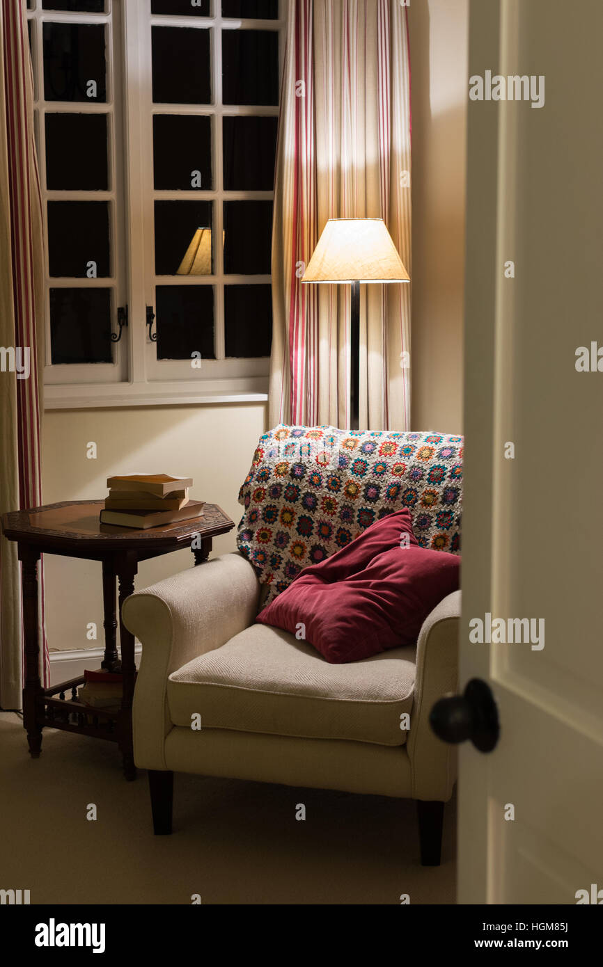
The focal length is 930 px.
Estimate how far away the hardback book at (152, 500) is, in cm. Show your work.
Opposite edges: (104, 501), (188, 500)
Real size ≈ 24.2 cm
Size in pixels = √((188 - 104)² + (501 - 500)²) = 84 px
Depth = focal length · real size / size in pixels = 930 · 24.2 / 84 = 267.9 cm
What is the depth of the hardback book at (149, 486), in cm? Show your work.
Opposite edges: (106, 485), (192, 485)
Real size ≈ 24.9 cm
Size in pixels = 192 - 106 = 86 px
Depth = focal length · real size / size in pixels = 930 · 24.9 / 86 = 269.3 cm
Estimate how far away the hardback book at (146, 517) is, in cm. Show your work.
Opposite edges: (100, 522), (202, 511)
Real size ≈ 29.6 cm
Size in pixels = √((202 - 100)² + (522 - 511)²) = 103 px
Depth = focal length · real size / size in pixels = 930 · 29.6 / 103 = 267.3 cm
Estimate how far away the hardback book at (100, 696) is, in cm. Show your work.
Opposite edges: (78, 696), (122, 696)
Real size ≈ 13.3 cm
Size in pixels = 122 - 78 = 44 px
Depth = focal length · real size / size in pixels = 930 · 13.3 / 44 = 281.1 cm
